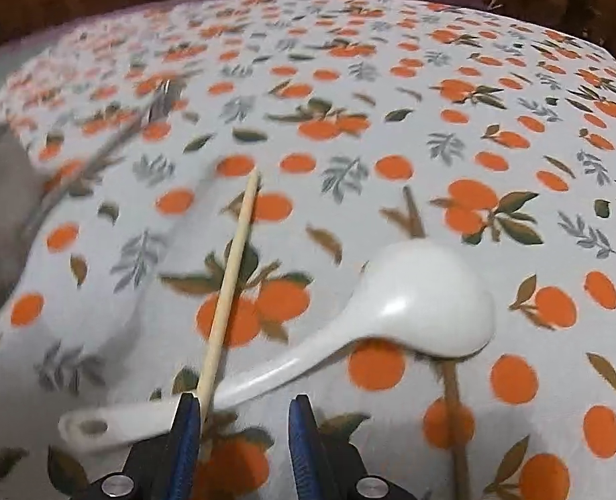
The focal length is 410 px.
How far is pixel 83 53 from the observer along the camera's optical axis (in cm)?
45.3

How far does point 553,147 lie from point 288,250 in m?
0.20

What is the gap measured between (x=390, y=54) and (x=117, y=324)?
0.31 metres

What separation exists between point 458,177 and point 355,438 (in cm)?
15.0

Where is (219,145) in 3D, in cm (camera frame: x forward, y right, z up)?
(24.5, -5.2, 6.5)

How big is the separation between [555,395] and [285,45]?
35.7 centimetres

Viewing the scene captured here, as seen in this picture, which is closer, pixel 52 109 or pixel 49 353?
pixel 49 353

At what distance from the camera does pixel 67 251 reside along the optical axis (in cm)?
19.3

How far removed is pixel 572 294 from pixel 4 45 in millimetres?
2022

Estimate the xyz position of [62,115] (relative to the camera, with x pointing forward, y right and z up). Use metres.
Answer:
(0.315, -0.215, 0.131)

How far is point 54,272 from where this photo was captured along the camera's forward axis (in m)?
0.18

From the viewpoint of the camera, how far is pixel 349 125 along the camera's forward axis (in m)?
0.25

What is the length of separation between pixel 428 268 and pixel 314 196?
0.253ft

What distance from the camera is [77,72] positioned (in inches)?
15.70

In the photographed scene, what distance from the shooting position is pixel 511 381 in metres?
0.14

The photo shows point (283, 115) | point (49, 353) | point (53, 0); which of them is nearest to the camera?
point (49, 353)

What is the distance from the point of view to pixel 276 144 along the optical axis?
0.790ft

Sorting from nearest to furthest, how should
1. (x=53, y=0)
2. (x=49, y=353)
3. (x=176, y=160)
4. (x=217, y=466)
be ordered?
(x=217, y=466)
(x=49, y=353)
(x=176, y=160)
(x=53, y=0)

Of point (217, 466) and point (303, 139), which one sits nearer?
point (217, 466)

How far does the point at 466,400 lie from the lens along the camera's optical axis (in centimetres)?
13.2

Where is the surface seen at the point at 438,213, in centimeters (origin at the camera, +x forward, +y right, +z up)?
(19.6, 6.4, 1.9)

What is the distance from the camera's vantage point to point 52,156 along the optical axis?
26.5 cm

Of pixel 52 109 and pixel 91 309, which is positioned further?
pixel 52 109
